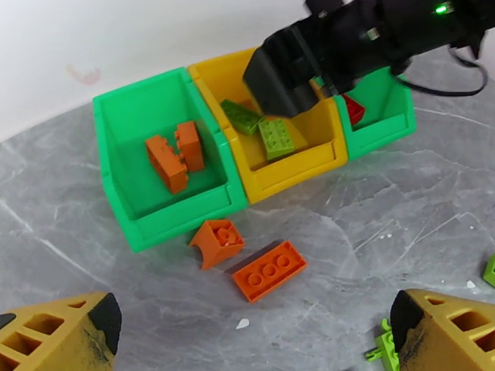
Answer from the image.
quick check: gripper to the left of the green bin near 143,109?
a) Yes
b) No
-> b)
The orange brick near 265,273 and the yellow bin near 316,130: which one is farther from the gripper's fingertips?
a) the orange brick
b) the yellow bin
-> b)
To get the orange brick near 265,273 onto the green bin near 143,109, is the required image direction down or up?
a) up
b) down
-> a)
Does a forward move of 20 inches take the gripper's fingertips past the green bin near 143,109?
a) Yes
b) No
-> a)
